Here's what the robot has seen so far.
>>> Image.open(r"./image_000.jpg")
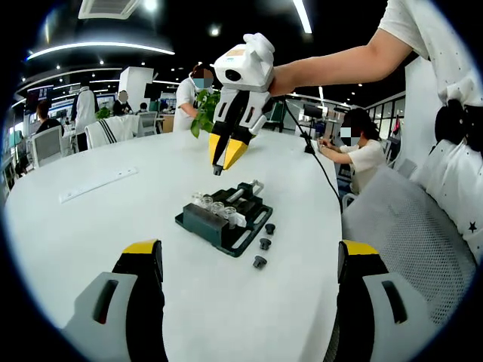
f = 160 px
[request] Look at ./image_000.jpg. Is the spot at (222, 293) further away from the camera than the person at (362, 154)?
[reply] No.
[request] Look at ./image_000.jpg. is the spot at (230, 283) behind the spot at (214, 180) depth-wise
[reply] No.
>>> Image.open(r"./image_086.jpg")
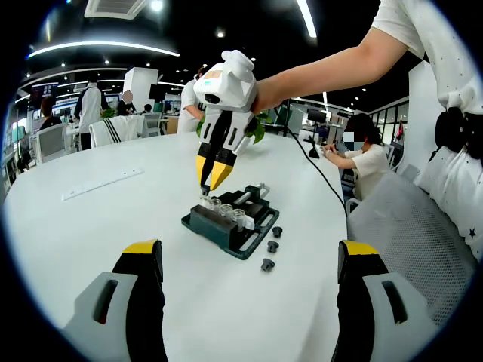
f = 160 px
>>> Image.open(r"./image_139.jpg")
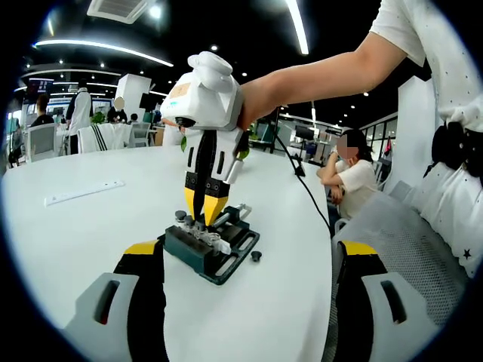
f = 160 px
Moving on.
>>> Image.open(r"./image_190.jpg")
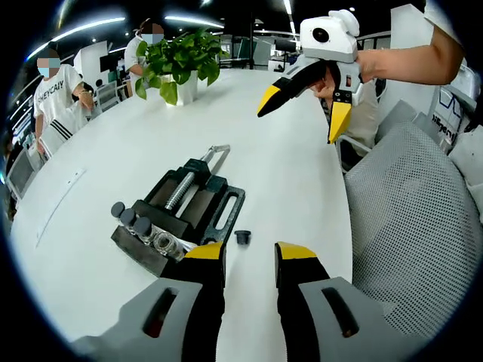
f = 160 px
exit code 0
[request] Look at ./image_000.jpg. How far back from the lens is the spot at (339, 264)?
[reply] 8 cm.
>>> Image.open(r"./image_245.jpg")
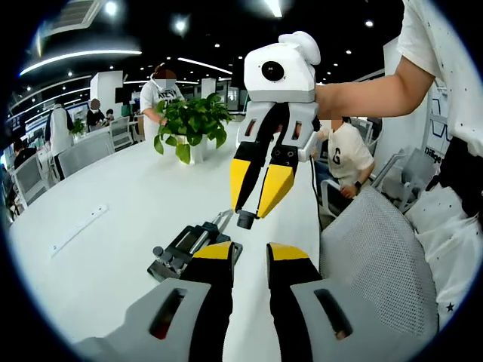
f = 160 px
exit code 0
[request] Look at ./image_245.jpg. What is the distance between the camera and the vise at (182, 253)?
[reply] 23 cm.
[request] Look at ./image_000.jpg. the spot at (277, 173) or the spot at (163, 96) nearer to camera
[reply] The spot at (277, 173).
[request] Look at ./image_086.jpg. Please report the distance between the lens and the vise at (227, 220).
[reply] 23 cm.
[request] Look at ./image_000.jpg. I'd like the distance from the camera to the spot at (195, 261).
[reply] 20 cm.
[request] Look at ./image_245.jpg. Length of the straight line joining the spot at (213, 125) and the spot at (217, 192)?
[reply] 26 cm.
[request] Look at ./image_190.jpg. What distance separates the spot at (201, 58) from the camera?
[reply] 39 cm.
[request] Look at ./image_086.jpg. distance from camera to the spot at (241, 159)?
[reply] 71 cm.
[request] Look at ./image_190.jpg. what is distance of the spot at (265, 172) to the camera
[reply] 27 cm.
